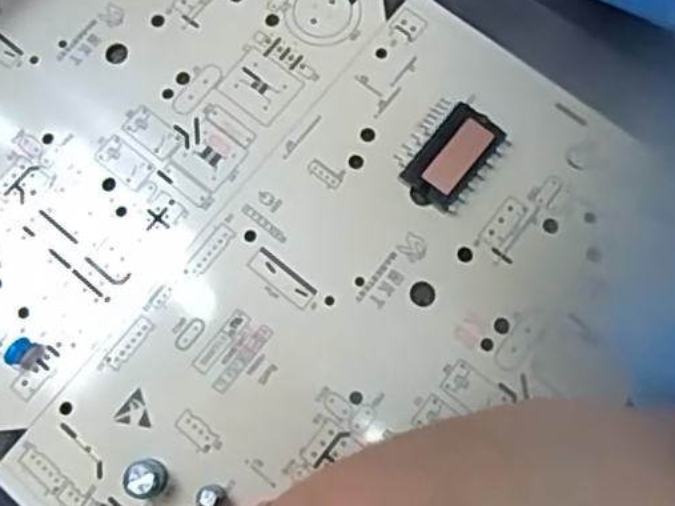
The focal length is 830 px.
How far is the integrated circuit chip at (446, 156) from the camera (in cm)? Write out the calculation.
Opposite edges: (486, 116), (415, 204)
Actual size: about 3.6 cm
Size in the image = sqrt((486 - 415)^2 + (204 - 116)^2) = 113 px
Depth = focal length * actual size / size in the image = 830 * 3.6 / 113 = 26.4 cm
